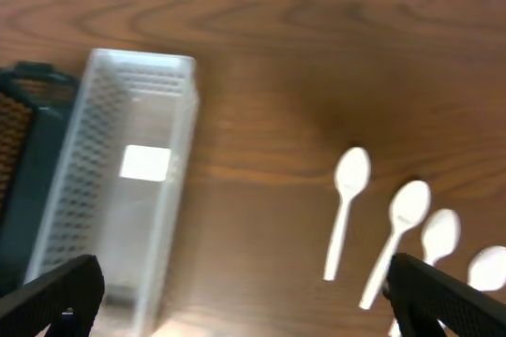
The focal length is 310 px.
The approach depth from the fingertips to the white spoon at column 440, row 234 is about 23.3 cm.
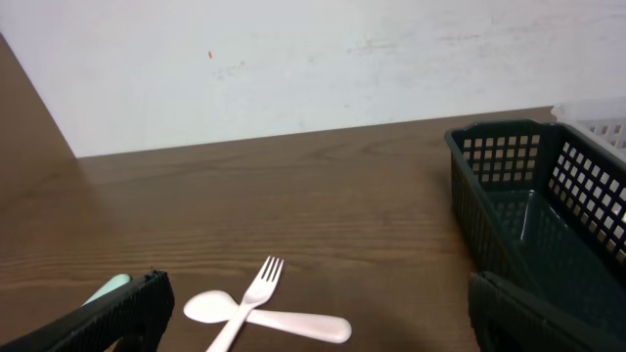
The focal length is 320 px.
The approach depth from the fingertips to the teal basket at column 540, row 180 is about 25.7 cm.
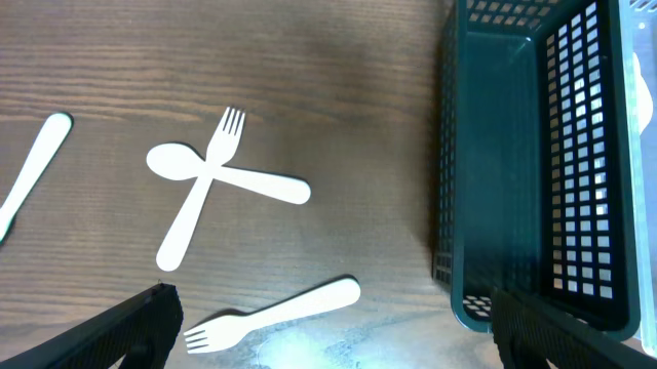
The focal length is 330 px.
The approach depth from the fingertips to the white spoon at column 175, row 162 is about 22.4 cm.
